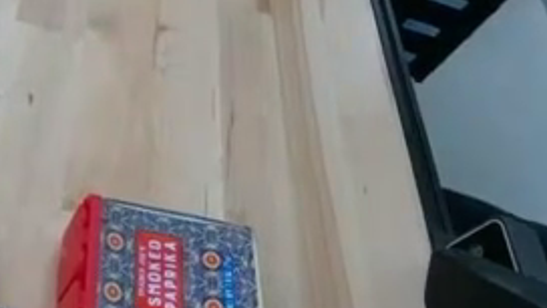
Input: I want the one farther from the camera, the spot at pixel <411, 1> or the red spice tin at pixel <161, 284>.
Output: the spot at pixel <411, 1>
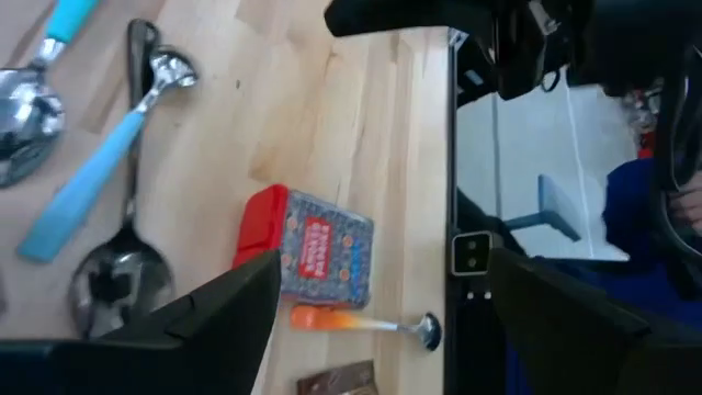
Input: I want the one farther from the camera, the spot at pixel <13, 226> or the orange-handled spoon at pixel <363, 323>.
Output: the orange-handled spoon at pixel <363, 323>
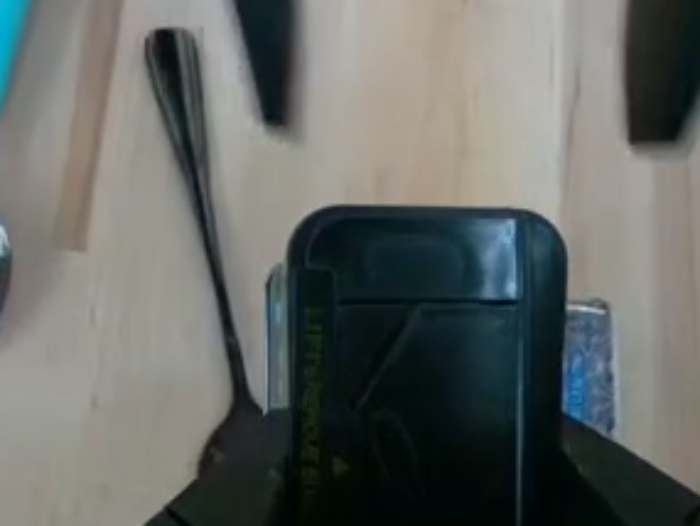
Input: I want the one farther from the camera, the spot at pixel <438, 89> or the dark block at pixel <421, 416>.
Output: the spot at pixel <438, 89>
